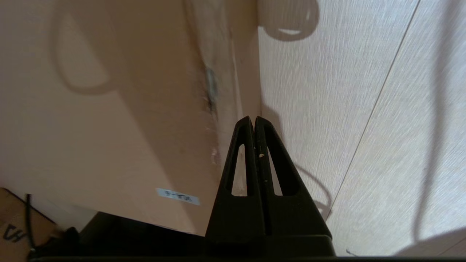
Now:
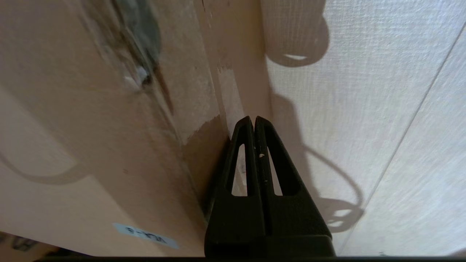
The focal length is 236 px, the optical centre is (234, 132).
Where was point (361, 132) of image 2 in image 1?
[326, 145]
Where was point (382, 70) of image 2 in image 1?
[339, 101]
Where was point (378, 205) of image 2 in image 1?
[341, 205]
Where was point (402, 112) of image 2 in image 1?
[354, 131]
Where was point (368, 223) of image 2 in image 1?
[335, 222]
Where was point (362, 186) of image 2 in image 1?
[329, 188]
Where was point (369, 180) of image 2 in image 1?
[334, 183]
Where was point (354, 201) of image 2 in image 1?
[324, 201]
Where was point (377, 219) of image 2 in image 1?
[342, 218]
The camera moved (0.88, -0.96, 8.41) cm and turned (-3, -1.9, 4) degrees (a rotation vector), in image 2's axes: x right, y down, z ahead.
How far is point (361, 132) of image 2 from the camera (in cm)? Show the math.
Same point in image 1: (326, 145)
Lens distortion: small
Without the rotation = (326, 145) rotated by (3, 1.9, -4) degrees = (335, 126)
Shift in x = 335 - 361 = -26 px
Pixels from centre = 335 - 234 = 101 px
Depth = (focal length × move right - pixels from centre × move ahead) / shift = (236 × 0.88 - 101 × 8.41) / (-26) = (207.68 - 849.41) / (-26) = -641.73 / (-26) = 24.7 cm
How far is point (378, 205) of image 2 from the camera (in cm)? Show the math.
Same point in image 1: (341, 205)
Lens distortion: small
Without the rotation = (341, 205) rotated by (3, 1.9, -4) degrees = (353, 185)
Shift in x = 353 - 378 = -25 px
Pixels from centre = 353 - 234 = 119 px
Depth = (focal length × move right - pixels from centre × move ahead) / shift = (236 × 0.88 - 119 × 8.41) / (-25) = (207.68 - 1000.79) / (-25) = -793.11 / (-25) = 31.7 cm
